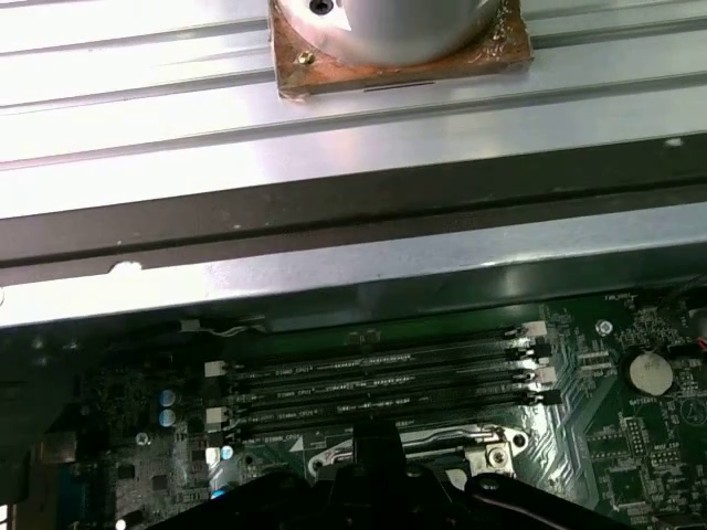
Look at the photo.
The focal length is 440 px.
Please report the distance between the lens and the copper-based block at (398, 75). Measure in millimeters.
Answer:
264
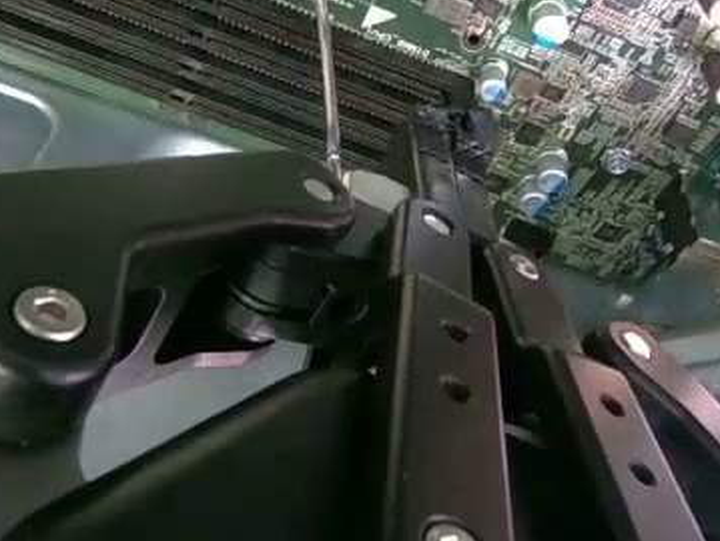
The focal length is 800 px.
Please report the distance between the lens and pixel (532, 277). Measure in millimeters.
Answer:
122
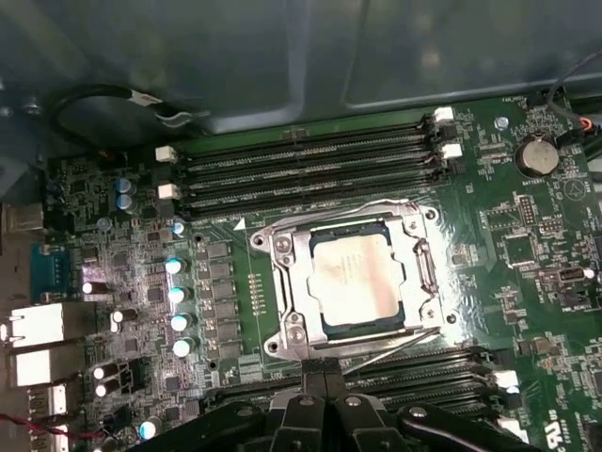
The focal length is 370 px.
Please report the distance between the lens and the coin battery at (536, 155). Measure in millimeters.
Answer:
203
